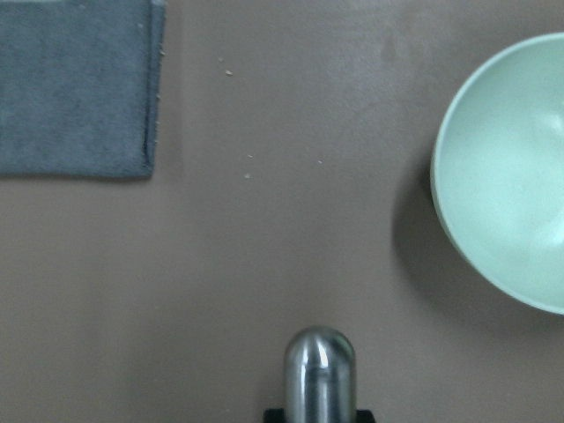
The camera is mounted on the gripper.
* **camera-to-surface at (99,396) distance:** 10in
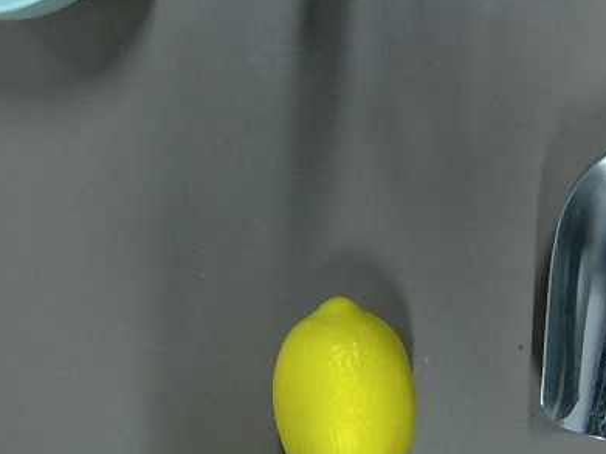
* **camera-to-surface at (45,408) distance:** 15in
